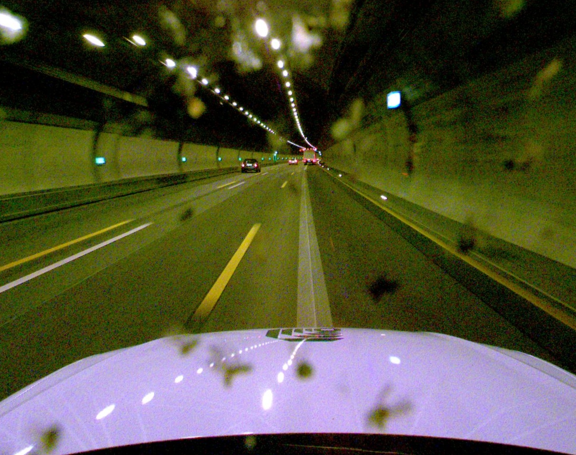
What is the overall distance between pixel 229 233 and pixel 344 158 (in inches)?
1489

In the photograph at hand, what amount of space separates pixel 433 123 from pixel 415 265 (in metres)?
7.11

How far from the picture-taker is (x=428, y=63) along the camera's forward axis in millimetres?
11041

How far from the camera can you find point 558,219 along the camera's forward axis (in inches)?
251

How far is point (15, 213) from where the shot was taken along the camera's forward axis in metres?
11.7

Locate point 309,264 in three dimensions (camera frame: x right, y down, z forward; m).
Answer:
(0.32, 0.50, 6.77)

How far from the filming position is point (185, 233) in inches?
374

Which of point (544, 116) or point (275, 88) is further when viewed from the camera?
point (275, 88)

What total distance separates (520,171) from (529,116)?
0.92 m

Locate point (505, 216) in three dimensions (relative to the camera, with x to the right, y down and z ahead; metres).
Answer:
(3.74, -0.19, 7.90)

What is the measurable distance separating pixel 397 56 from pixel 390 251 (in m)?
7.55

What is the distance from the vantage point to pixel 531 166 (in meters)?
7.24

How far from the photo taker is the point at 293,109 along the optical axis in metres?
56.1

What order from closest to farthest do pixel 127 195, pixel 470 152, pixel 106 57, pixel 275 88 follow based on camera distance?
pixel 470 152
pixel 127 195
pixel 106 57
pixel 275 88

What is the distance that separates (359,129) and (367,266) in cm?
2228

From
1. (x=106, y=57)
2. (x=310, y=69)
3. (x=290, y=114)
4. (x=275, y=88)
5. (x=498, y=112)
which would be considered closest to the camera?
(x=498, y=112)

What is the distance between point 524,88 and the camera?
7205 millimetres

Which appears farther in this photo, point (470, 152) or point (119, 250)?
point (470, 152)

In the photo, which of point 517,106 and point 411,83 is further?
point 411,83

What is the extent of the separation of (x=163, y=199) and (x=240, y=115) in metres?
44.6

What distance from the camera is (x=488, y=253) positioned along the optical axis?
6.83m

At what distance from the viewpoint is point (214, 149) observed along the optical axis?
6358 cm

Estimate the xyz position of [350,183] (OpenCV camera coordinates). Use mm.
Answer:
(3405, -2341, 24579)
